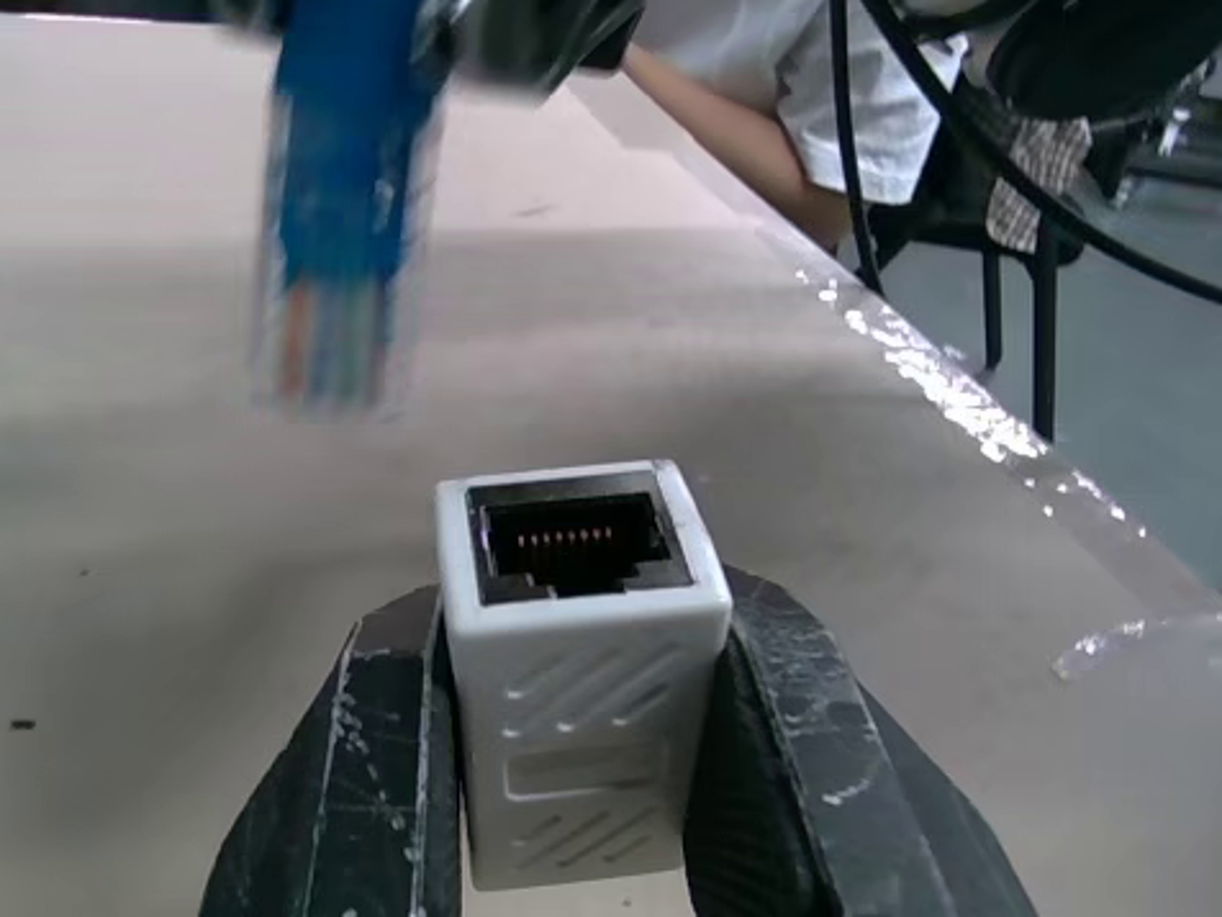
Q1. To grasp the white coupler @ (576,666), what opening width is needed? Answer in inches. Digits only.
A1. 0.8

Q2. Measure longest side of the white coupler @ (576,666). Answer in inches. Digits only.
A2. 1.5

